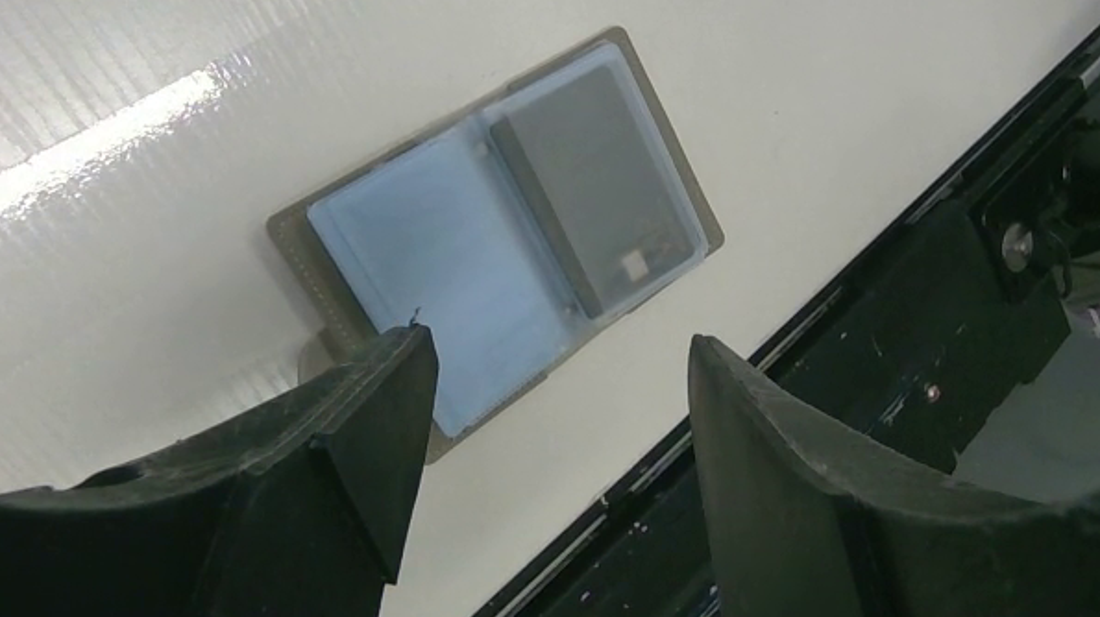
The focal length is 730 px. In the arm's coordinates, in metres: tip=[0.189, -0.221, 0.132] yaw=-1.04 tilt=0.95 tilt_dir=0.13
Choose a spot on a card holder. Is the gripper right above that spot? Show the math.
Card holder: at (442, 257)
Spot straight below the gripper: (414, 297)
Gap right in the image: about 0.010 m
Gap up in the image: about 0.014 m
Image right, in the arm's axes = (cos(yaw), sin(yaw)) = (cos(-1.04), sin(-1.04)) = (0.506, -0.862)
Image up, in the arm's axes = (-sin(yaw), cos(yaw)) = (0.862, 0.506)
Move = gap right * image right + gap up * image up = 0.010 * (0.506, -0.862) + 0.014 * (0.862, 0.506) = (0.017, -0.002) m
New position = tip + move = (0.189, -0.221) + (0.017, -0.002) = (0.206, -0.223) m
Distance to move = sqrt(0.017^2 + (-0.002)^2) = 0.017 m
Lined up (within 0.02 m)? 0.017 < 0.02, so yes
